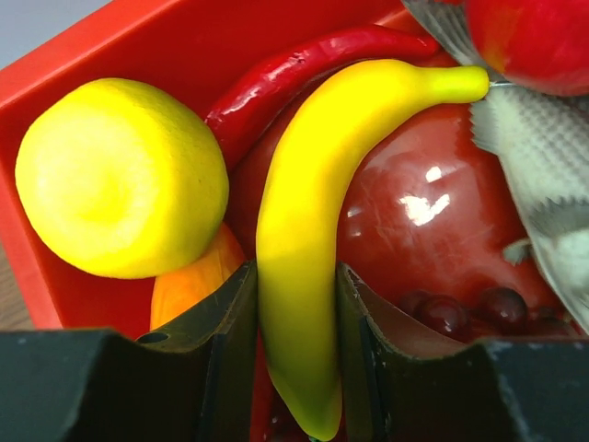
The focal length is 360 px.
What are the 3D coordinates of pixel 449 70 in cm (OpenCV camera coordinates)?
(6.5, -6.9, 15.9)

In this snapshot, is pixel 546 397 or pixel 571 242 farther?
pixel 571 242

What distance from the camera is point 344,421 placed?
0.454 feet

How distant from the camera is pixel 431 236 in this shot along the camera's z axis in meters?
0.18

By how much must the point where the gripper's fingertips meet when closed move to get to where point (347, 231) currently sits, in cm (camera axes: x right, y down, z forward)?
(2.5, -1.5, 3.7)

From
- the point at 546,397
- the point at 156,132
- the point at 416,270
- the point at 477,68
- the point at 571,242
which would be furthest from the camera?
the point at 416,270

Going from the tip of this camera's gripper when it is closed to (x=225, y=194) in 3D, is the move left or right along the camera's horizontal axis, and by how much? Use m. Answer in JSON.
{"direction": "left", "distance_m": 0.028}

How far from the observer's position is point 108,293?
0.516 ft

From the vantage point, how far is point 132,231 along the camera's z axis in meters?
0.12

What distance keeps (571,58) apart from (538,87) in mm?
16

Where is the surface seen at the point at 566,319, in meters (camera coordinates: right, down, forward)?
(0.113, 0.040, 0.153)

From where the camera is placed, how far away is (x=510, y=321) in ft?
0.49

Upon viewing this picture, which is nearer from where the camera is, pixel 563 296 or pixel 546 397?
pixel 546 397

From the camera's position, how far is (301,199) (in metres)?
0.13

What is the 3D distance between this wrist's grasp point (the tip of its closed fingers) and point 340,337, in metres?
0.03

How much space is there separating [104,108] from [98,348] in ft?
0.33

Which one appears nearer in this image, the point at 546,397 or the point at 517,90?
the point at 546,397

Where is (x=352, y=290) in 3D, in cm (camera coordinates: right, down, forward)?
(1.5, 1.9, 11.0)

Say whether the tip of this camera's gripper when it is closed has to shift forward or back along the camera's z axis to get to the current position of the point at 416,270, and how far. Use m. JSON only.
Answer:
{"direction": "forward", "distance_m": 0.032}

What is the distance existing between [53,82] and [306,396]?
142 mm

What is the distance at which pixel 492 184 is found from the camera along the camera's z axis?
0.567ft

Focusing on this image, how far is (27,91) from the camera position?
0.416 ft

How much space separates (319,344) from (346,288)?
2.6 centimetres

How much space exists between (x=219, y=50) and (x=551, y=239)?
150 millimetres

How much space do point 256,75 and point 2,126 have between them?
0.330ft

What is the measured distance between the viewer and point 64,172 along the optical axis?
118 millimetres

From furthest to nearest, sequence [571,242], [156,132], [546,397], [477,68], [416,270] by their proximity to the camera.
1. [416,270]
2. [477,68]
3. [571,242]
4. [156,132]
5. [546,397]
